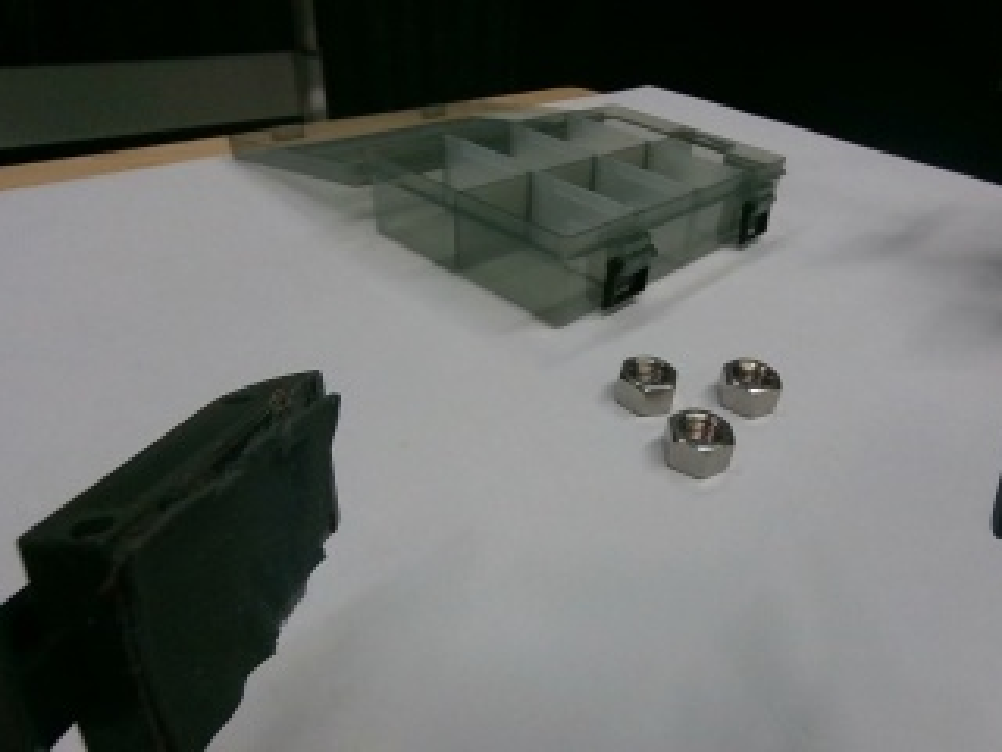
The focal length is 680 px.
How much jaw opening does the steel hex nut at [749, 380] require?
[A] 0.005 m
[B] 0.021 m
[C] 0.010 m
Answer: [B]
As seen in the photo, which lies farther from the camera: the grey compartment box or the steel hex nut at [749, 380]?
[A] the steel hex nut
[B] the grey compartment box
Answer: [B]
